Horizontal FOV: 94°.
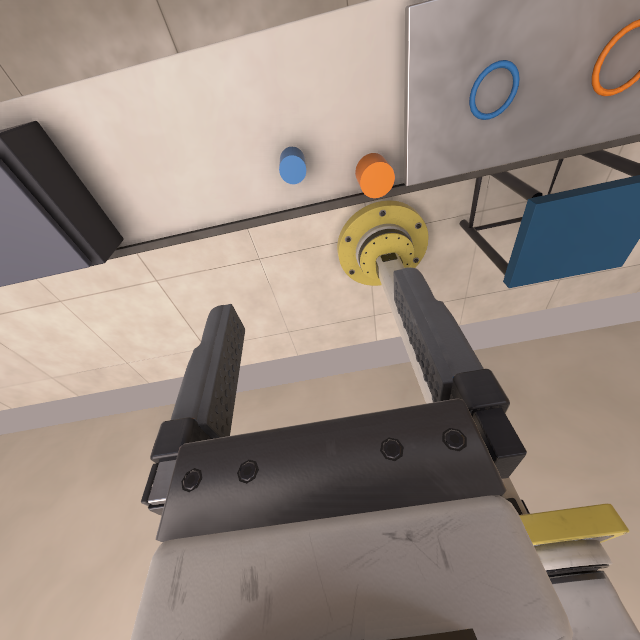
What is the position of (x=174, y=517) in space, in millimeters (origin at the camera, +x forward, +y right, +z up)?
(61, -30, -41)

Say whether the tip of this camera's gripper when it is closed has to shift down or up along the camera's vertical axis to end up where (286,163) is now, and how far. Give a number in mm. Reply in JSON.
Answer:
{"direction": "up", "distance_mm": 162}

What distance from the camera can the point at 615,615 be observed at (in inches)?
13.45

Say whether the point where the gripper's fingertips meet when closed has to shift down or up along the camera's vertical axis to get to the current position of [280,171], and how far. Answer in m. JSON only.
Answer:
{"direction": "up", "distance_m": 0.156}

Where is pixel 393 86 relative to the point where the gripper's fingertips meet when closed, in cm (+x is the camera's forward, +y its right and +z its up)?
(18.0, 8.0, 23.7)

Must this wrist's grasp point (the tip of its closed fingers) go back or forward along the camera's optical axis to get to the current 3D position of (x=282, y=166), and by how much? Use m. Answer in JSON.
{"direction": "forward", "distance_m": 0.194}

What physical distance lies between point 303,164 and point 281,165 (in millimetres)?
24

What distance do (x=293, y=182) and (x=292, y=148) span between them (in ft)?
0.126

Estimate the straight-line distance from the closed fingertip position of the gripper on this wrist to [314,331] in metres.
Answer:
1.416

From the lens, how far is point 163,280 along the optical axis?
4.116ft

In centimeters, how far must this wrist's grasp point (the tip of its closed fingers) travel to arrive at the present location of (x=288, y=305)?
128.6

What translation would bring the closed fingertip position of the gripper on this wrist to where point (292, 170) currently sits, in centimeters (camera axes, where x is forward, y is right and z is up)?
(19.7, -2.8, 15.7)

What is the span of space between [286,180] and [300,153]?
0.034 m

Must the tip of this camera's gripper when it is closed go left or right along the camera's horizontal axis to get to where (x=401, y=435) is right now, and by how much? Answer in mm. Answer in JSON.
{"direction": "right", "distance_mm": 20}

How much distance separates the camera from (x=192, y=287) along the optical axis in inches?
50.83

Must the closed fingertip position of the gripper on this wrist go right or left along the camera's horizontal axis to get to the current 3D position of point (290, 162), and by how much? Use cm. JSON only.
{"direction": "left", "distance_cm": 3.0}

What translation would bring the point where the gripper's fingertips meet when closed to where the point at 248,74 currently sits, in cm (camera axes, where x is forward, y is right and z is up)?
(16.5, -6.9, 23.7)

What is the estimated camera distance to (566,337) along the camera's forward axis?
1.706 m

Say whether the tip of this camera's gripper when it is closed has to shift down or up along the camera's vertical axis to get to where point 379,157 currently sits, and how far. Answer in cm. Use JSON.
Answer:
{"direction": "up", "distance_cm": 17.9}

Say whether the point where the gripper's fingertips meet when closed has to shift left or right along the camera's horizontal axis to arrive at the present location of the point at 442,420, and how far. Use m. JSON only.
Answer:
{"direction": "right", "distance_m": 0.029}
